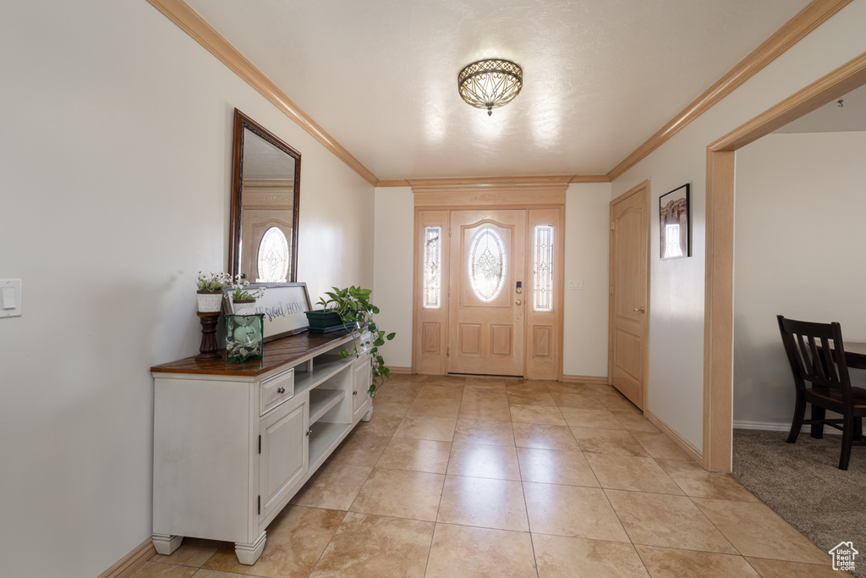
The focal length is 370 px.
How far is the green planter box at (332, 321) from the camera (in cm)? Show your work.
Edge pixels: (307, 328), (352, 323)
True size: about 35.1 cm
Apparent size = sqrt((352 - 307)^2 + (328 - 323)^2) = 45 px
Distance from the camera = focal length * true size / apparent size = 370 * 35.1 / 45 = 288.6 cm
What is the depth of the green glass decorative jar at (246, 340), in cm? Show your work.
Edge pixels: (244, 314), (244, 362)
True size: about 22.5 cm
Apparent size = 362 - 314 = 48 px
Distance from the camera = focal length * true size / apparent size = 370 * 22.5 / 48 = 173.4 cm
